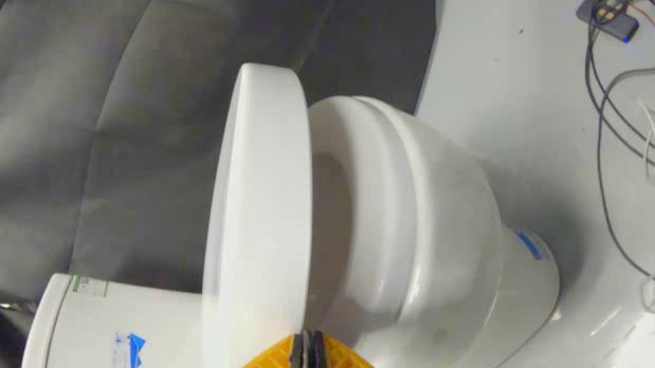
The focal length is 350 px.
Question: closer one? the tank at x=104, y=351 / the surface at x=131, y=307
Answer: The tank at x=104, y=351.

Question: How far from the camera would you say the surface at x=164, y=46 is?
Answer: 55.4 centimetres.

Question: Please estimate how far the tank at x=104, y=351 lies from the surface at x=178, y=240.
Answer: 37.0 centimetres.

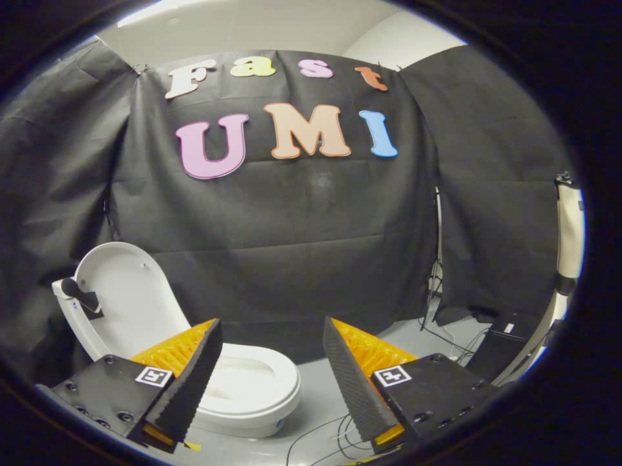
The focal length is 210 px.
Question: closer one? the surface at x=195, y=213 / the surface at x=383, y=195
Answer: The surface at x=195, y=213.

Question: How far from the camera would you say the black cloth wall at x=274, y=246 is?
Answer: 76.6 centimetres.

Question: Please estimate how far the surface at x=195, y=213 lies from the black cloth wall at x=274, y=246.
Answer: 33.0 centimetres.

